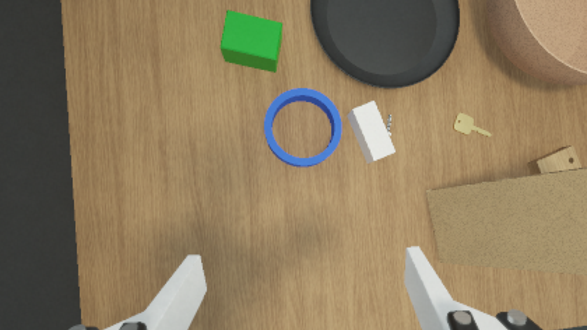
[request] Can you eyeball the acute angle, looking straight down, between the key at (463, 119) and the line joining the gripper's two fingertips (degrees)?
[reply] 23°
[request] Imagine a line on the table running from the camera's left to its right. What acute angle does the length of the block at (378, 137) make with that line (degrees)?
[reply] 67°
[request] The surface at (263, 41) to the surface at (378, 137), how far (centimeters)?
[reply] 17.3 centimetres
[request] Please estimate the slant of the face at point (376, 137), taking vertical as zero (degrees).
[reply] 90°
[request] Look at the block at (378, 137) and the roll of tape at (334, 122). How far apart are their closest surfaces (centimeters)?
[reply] 1.5 centimetres
